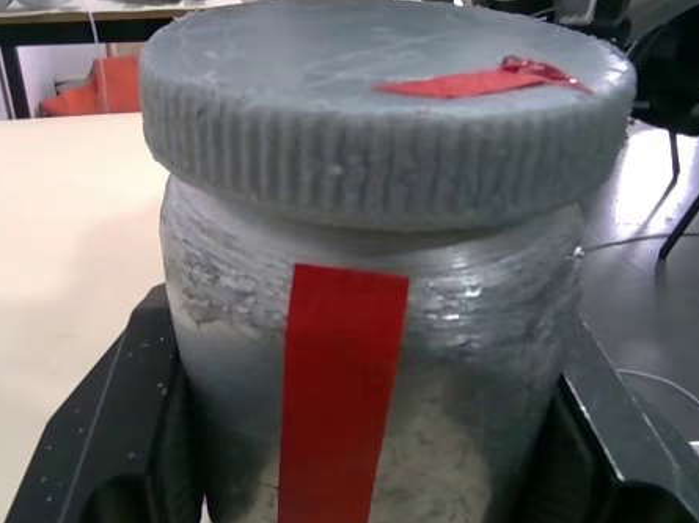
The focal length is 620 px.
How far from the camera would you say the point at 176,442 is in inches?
2.51

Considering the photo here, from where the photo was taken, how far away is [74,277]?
30.4cm

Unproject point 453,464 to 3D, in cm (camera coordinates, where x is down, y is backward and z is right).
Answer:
(2.0, -6.3, 1.0)

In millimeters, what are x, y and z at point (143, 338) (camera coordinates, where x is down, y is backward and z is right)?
(9, -70, -24)

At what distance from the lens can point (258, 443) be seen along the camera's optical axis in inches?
2.48

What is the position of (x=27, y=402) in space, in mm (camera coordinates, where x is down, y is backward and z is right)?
(55, -228, -125)

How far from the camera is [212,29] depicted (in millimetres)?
67

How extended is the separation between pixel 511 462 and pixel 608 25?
62 mm

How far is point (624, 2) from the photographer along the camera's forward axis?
0.087 m

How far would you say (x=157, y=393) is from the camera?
6.3 centimetres

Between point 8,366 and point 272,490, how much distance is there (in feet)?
0.737

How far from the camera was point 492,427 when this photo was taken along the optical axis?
6.3cm

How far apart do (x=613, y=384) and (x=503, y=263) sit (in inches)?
0.88

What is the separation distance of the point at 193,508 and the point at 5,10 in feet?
3.628

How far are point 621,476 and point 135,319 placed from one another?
5.4 cm

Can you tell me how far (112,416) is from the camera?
60 mm

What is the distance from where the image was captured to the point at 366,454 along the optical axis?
61mm

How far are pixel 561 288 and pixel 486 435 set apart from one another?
0.017 metres
